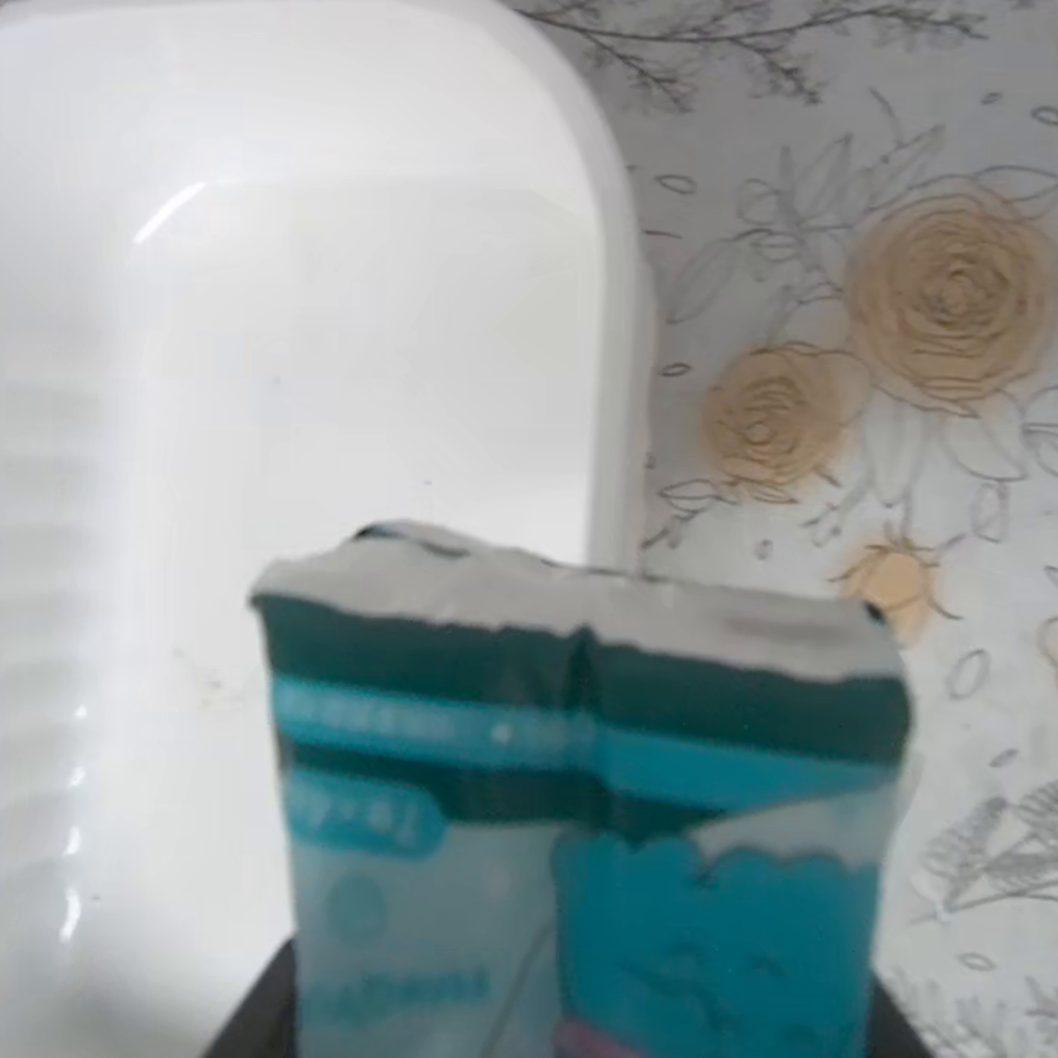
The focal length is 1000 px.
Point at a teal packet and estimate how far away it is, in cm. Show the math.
Location: (592, 765)
Opposite edges: (297, 916), (873, 916)
Apparent span = 873 - 297 = 576 px
Actual span ≈ 4.0 cm
Depth = focal length * actual span / apparent span = 1000 * 4.0 / 576 = 6.9 cm
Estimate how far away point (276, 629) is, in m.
0.070
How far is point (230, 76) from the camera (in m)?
0.198
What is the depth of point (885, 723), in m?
0.066
